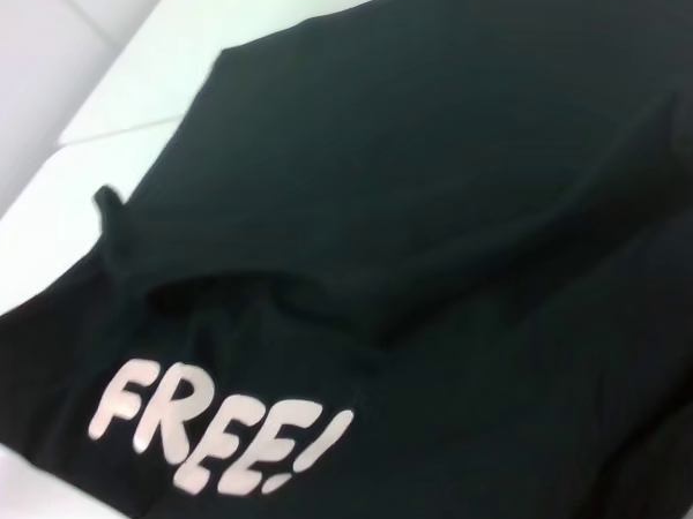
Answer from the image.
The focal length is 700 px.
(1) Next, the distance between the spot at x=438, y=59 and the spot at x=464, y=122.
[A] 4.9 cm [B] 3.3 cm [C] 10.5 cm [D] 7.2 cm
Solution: D
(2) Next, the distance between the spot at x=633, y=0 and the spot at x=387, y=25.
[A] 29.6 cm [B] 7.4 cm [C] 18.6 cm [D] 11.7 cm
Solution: C
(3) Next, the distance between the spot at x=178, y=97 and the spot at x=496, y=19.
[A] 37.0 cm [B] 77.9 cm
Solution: A
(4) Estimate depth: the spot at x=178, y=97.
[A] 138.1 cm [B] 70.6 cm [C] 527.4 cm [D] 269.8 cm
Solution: B
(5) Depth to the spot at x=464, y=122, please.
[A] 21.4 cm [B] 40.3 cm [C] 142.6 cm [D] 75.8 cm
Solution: B
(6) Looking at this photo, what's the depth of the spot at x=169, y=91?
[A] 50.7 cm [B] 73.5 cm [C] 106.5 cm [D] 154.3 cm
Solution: B
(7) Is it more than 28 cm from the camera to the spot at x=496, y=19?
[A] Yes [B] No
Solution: A
